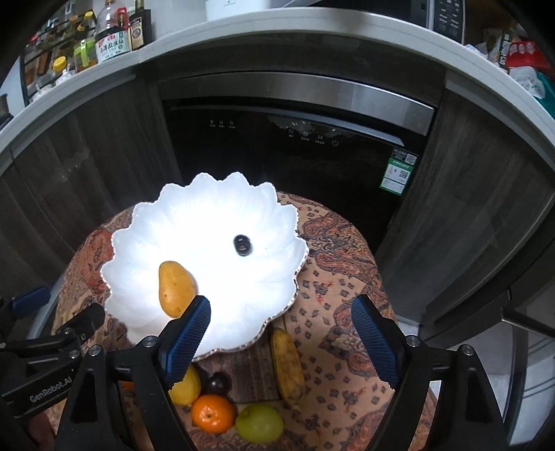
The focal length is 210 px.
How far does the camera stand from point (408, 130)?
10.19 inches

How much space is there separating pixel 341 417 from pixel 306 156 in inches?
16.53

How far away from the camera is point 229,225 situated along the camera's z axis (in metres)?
0.338

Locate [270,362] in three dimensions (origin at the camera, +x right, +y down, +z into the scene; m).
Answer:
(-0.012, 0.146, 0.224)

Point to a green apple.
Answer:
(259, 424)

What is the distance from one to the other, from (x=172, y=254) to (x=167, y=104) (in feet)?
1.326

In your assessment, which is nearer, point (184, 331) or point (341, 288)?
point (184, 331)

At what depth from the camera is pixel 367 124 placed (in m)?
0.289

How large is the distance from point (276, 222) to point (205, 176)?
0.152 meters

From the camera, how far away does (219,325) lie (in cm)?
24.5

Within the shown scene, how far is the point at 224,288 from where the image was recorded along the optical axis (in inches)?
11.04

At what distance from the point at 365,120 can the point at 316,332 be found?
0.322m

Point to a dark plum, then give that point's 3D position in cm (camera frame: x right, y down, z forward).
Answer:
[218, 383], at (-6.8, 15.8, 18.8)

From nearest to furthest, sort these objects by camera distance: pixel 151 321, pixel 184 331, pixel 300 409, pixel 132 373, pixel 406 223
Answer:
pixel 132 373
pixel 184 331
pixel 300 409
pixel 151 321
pixel 406 223

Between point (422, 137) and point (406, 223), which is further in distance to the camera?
point (406, 223)

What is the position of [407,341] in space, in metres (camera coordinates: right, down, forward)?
(0.051, 0.041, 0.068)

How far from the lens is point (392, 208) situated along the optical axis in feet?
1.235

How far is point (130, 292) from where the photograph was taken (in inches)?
9.44

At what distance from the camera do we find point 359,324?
0.099 meters

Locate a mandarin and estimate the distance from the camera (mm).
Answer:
[212,414], 154 mm
